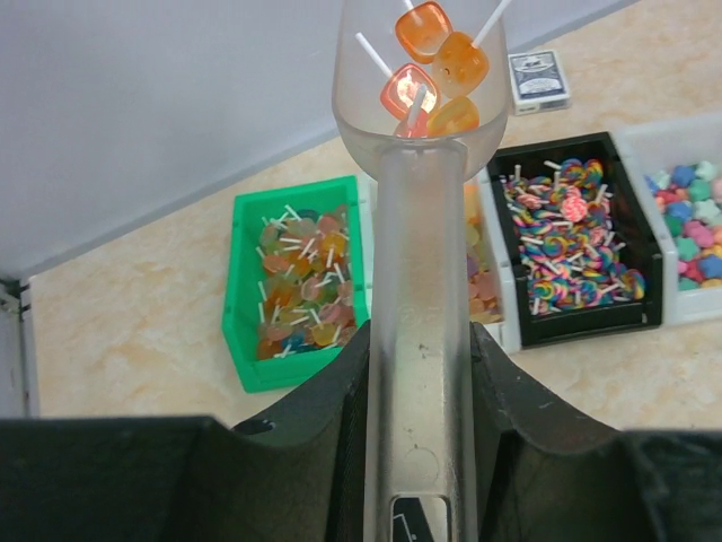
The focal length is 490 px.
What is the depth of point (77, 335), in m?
0.507
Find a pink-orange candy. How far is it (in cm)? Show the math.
Pixel: (460, 62)
Endpoints: (439, 85), (476, 47)
Size in pixels = √((476 - 439)² + (85 - 47)²) = 53 px
Actual size ≈ 1.6 cm
Distance = focal length · actual size / size in pixels = 490 · 1.6 / 53 = 14.8 cm
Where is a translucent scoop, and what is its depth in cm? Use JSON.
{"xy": [421, 469], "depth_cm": 10.8}
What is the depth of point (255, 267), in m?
0.456
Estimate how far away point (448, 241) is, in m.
0.131
